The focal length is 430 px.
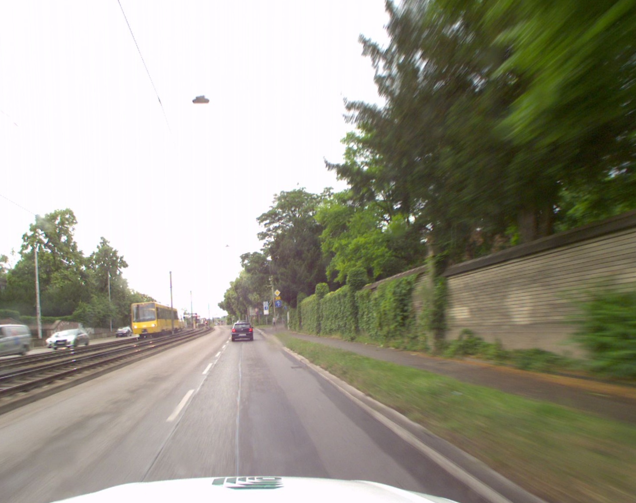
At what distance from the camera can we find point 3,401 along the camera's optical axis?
7.36 m

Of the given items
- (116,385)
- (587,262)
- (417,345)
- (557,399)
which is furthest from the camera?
(417,345)

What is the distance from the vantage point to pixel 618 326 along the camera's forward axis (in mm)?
7526

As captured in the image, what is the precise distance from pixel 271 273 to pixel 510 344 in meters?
33.0

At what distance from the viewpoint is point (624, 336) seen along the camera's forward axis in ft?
24.5

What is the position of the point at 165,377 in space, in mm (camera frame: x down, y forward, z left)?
(3499, 11202, 4361)

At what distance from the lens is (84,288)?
5612 cm

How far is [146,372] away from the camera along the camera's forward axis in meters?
12.5

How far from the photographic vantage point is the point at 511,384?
8017 millimetres

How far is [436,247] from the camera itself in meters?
14.3

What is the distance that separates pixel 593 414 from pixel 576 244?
14.3 ft

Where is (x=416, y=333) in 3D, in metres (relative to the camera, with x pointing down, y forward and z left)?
(2.85, 15.31, -3.26)

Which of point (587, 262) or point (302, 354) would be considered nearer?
point (587, 262)

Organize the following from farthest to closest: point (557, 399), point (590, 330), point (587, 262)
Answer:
point (587, 262)
point (590, 330)
point (557, 399)

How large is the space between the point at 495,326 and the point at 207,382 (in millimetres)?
7320

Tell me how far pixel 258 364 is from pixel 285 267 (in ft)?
87.7

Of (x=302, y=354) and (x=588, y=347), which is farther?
(x=302, y=354)

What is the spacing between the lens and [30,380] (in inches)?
432

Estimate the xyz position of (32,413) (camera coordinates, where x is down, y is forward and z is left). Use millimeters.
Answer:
(2801, 6510, 5090)

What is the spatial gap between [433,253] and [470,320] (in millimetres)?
2570

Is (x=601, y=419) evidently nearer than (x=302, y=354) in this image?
Yes

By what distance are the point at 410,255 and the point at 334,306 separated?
25.2 feet

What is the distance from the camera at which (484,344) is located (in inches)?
449
